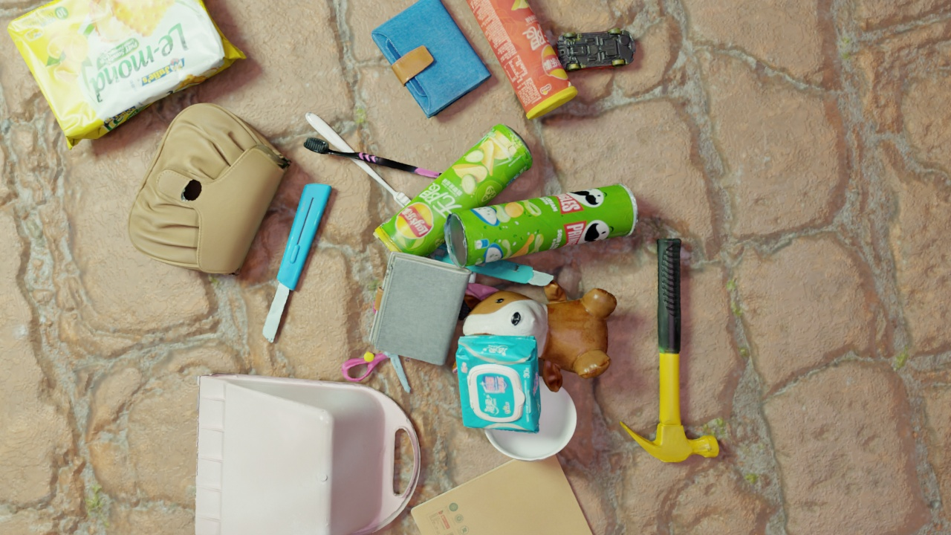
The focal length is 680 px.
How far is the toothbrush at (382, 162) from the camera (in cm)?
87.8
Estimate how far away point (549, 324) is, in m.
0.795
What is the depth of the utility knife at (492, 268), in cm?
86.9
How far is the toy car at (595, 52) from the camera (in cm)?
89.6
